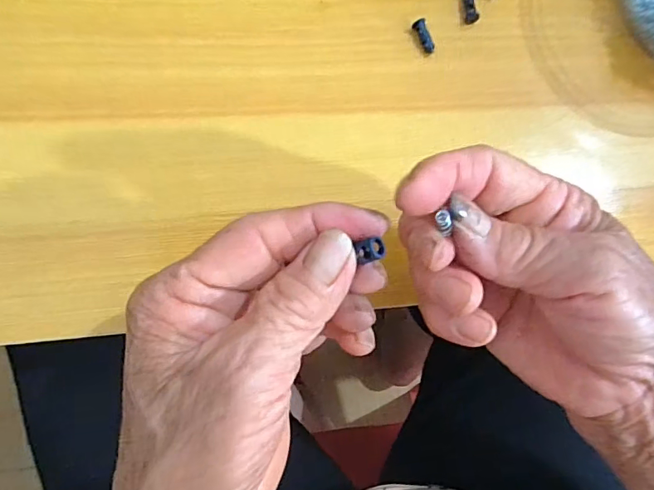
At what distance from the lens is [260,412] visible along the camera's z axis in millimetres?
139

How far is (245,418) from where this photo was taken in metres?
0.137

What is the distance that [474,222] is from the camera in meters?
0.160

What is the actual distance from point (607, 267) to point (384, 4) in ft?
0.595

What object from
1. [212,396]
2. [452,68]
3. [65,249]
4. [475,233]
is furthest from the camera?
[452,68]

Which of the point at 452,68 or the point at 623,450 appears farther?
the point at 452,68

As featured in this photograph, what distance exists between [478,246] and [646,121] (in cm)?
17.9

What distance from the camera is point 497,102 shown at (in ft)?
0.841

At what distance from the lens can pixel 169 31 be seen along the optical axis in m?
0.251

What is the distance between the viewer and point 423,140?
0.248 metres

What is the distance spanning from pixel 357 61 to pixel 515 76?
0.087m

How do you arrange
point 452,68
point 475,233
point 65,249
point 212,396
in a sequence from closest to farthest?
point 212,396, point 475,233, point 65,249, point 452,68

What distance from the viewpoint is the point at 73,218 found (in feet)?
0.772

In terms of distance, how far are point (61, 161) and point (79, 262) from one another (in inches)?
1.85

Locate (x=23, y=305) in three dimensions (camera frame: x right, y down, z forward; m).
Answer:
(-0.135, 0.029, 0.227)

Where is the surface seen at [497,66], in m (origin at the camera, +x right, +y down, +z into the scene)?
(0.094, -0.095, 0.260)

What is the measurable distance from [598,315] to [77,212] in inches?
8.91

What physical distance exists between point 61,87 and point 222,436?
7.39 inches

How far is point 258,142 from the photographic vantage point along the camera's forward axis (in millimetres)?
242

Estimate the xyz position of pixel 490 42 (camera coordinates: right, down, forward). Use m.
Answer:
(0.090, -0.108, 0.261)

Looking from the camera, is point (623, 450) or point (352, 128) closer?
point (623, 450)

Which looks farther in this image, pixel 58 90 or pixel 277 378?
pixel 58 90

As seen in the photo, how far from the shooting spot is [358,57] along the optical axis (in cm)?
25.2
